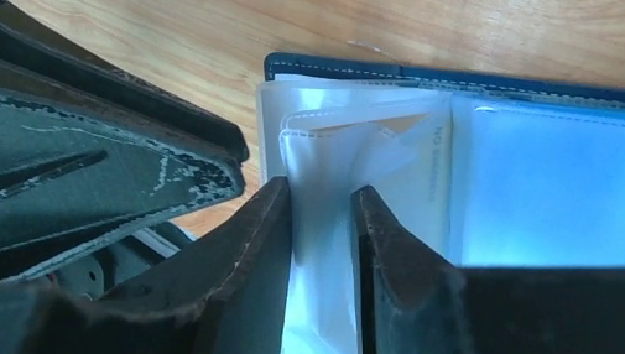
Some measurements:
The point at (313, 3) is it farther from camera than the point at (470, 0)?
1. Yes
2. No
1
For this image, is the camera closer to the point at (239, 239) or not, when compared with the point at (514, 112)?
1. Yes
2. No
1
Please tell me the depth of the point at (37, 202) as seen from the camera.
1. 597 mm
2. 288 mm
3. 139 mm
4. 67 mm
3
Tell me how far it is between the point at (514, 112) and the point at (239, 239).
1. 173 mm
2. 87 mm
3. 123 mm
2
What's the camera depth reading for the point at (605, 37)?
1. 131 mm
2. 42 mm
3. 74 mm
1
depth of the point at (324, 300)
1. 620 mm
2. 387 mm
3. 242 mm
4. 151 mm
4
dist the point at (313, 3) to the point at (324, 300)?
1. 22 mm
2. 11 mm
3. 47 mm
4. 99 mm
4
